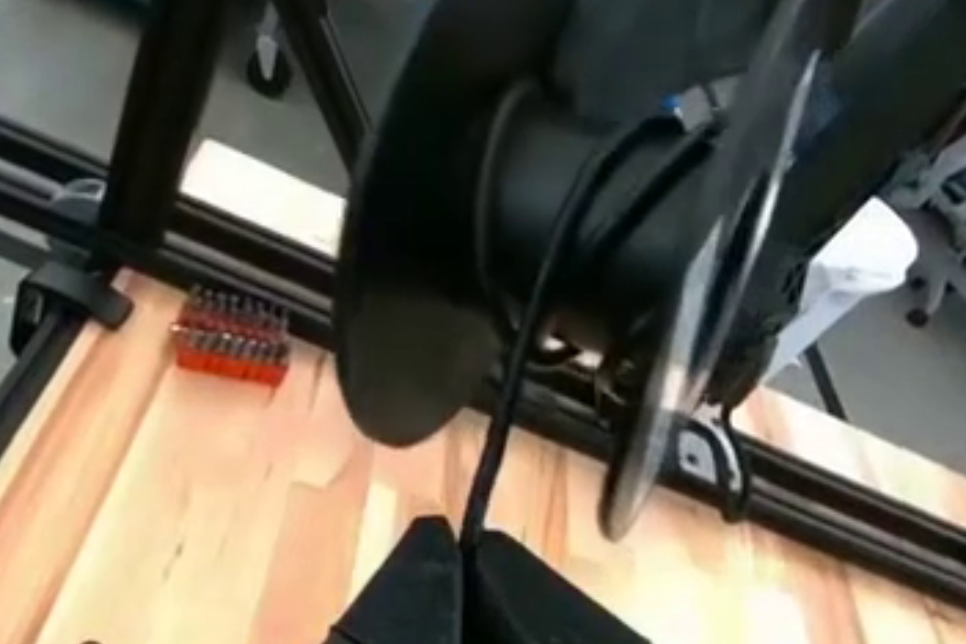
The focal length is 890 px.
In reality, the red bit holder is 68mm wide.
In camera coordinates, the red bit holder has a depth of 530mm.
